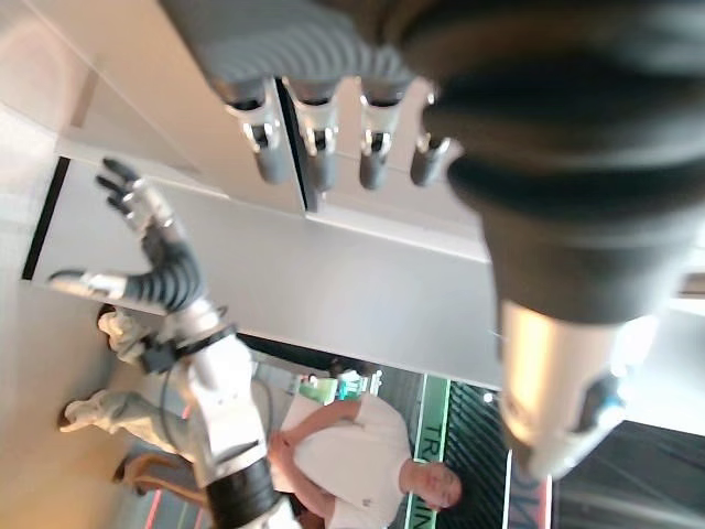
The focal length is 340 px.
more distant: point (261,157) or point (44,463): point (44,463)
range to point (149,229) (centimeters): 30.4
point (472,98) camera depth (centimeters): 5.4
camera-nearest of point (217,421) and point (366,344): point (217,421)
